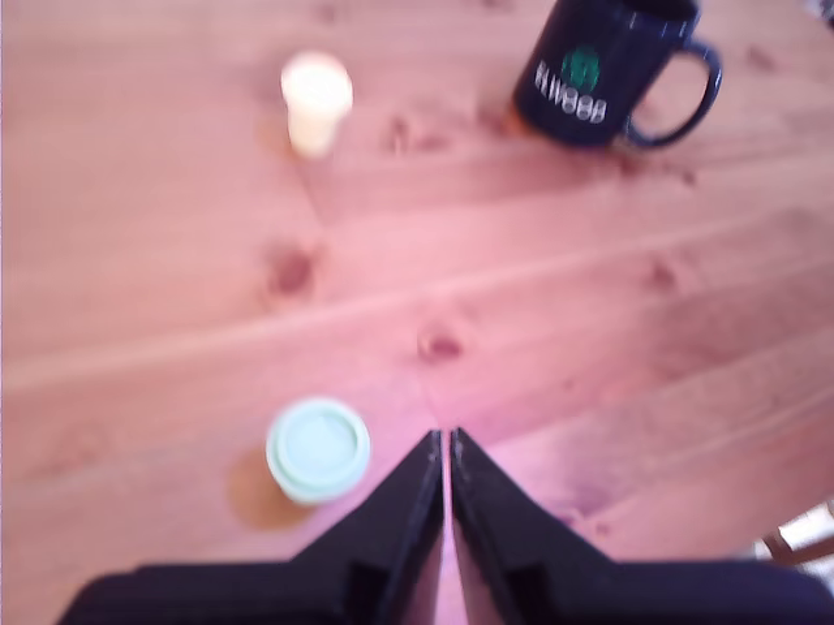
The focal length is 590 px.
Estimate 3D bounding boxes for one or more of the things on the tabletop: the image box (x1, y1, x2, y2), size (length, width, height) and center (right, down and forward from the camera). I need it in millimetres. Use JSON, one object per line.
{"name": "cream plastic cup", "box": [280, 52, 353, 158], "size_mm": [94, 35, 42], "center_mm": [-62, -138, 345]}

